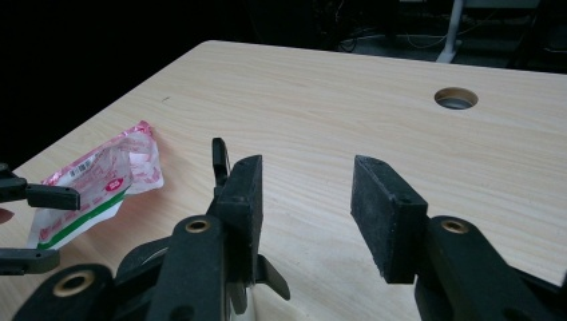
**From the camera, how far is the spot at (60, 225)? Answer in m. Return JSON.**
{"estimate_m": 0.283}

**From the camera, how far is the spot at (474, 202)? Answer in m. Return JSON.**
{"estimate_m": 0.268}

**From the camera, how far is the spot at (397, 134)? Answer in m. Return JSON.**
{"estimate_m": 0.348}

